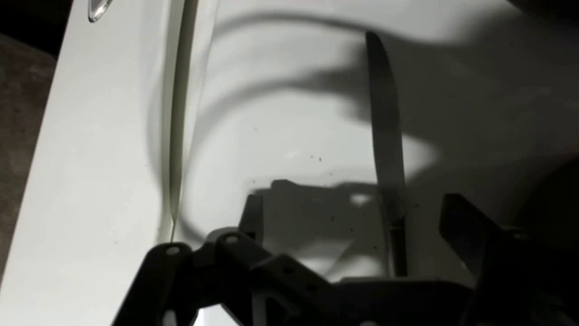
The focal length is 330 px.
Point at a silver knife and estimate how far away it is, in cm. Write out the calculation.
Location: (386, 126)
Edges: (373, 155), (402, 152)
Apparent size = √((402 − 373)² + (155 − 152)²) = 29 px
True size ≈ 1.7 cm
Depth = focal length × true size / apparent size = 330 × 1.7 / 29 = 19.3 cm
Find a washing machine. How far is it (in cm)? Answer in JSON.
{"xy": [112, 135], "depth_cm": 20.8}
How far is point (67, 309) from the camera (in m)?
0.20
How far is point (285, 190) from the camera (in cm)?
18.2
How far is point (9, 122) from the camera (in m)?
1.03
